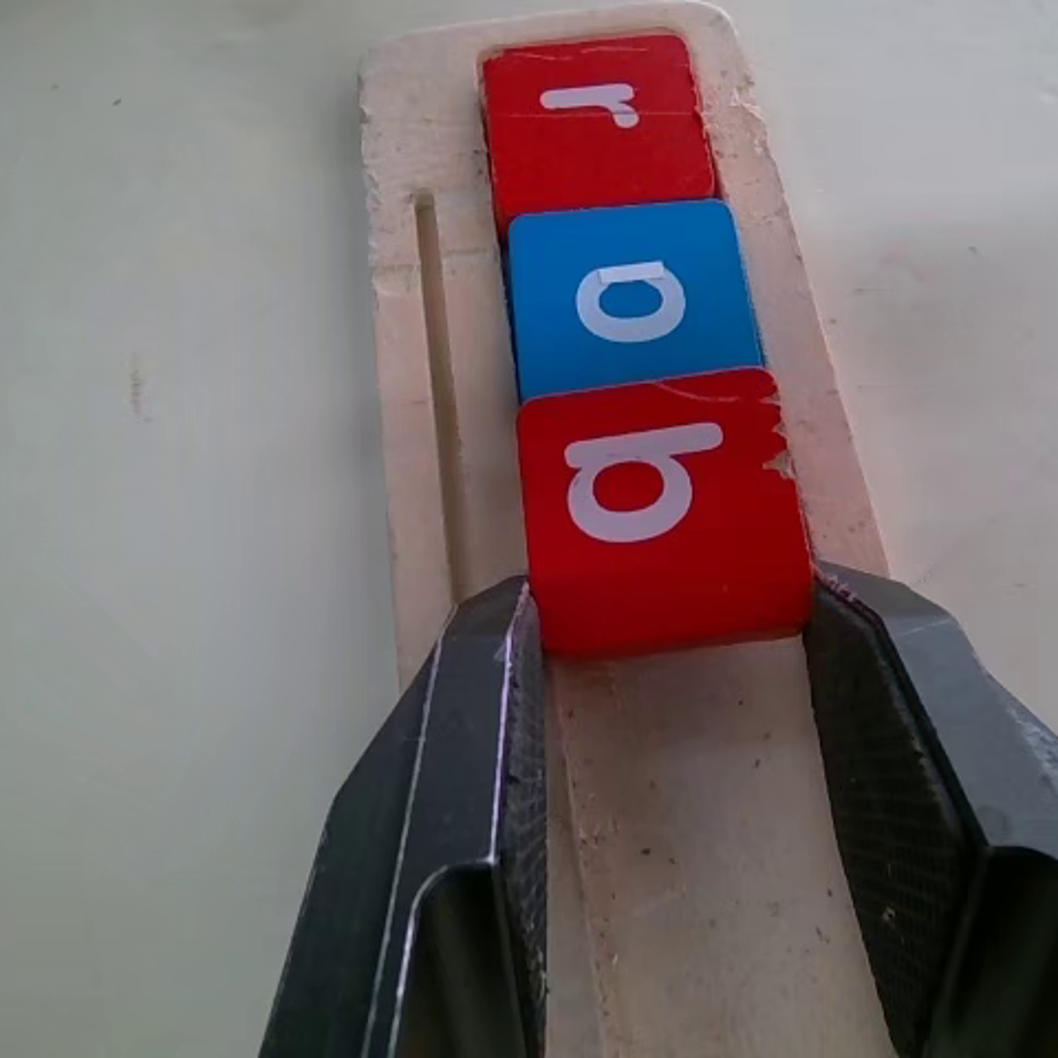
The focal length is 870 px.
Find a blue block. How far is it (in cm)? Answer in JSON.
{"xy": [631, 292], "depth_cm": 10.6}
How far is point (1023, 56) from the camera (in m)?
0.131
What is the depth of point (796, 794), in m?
0.095
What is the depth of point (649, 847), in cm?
9.3
